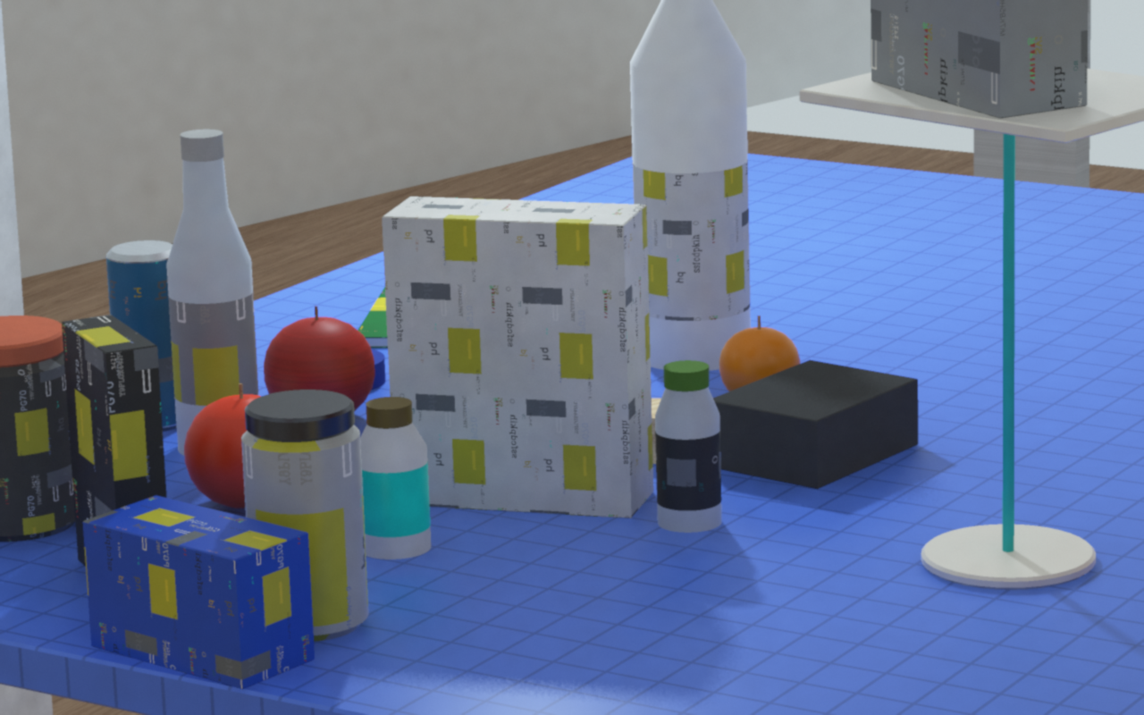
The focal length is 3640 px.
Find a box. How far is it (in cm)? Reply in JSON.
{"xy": [199, 591], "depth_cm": 215.2}
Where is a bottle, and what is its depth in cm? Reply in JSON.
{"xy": [687, 450], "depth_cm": 239.2}
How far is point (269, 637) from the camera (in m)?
2.159
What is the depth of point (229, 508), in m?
2.488
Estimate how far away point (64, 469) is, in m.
2.434
